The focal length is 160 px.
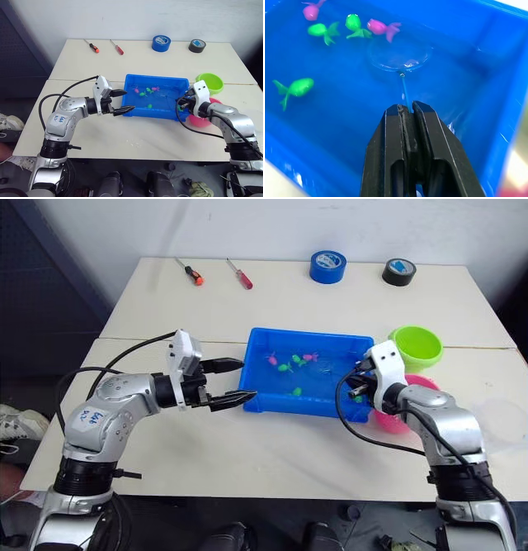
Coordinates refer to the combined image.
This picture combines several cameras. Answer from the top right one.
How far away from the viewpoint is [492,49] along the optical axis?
16.1cm

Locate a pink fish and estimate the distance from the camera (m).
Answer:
(380, 26), 0.187 m

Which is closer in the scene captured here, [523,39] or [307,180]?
[307,180]

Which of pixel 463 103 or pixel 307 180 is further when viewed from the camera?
pixel 463 103

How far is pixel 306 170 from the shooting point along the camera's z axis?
0.273 ft

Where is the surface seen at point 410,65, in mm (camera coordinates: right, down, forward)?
(15, -34, 169)

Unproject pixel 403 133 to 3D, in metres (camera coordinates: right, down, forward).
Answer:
(0.003, 0.015, 0.067)

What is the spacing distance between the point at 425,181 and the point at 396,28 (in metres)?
0.176

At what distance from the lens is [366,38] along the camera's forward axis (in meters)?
0.183

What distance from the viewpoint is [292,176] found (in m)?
0.081

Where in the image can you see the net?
[398,55]

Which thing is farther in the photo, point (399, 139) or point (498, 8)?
point (498, 8)

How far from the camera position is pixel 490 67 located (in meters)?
0.164

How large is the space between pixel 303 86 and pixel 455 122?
0.144 m

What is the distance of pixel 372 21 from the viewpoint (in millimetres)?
190

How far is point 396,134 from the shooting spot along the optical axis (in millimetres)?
63

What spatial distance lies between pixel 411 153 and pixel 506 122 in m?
0.068

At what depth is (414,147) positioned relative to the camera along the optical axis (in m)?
0.063

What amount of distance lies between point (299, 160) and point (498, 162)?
105mm
